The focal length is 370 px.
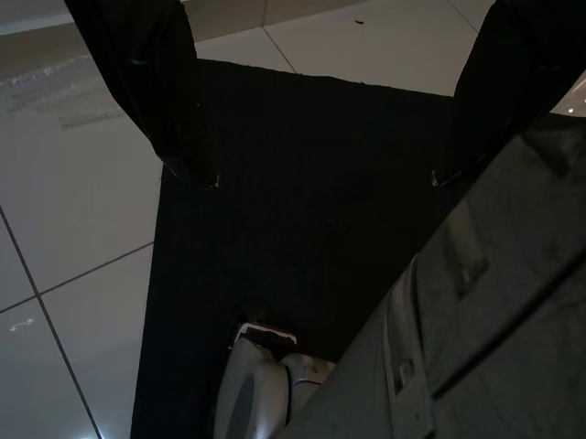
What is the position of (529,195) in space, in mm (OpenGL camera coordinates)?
(40, 3, -64)

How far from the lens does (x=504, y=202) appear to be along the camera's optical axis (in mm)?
69

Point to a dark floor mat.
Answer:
[302,229]

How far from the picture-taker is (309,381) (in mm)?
324

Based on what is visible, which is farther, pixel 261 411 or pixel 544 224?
pixel 261 411

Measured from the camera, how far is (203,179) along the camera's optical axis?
10.1 centimetres

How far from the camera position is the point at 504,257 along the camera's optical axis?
0.213 ft

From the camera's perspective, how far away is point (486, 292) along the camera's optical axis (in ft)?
0.217

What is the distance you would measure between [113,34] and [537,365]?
0.086 meters

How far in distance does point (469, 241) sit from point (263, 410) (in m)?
0.285

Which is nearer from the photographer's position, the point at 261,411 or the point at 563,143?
the point at 563,143

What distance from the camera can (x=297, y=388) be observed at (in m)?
0.321

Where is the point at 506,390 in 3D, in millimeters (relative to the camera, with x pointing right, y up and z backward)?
(33, -27, -57)

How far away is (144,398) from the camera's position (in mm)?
550

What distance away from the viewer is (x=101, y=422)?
530 millimetres

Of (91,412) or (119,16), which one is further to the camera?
(91,412)

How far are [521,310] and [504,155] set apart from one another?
32 millimetres
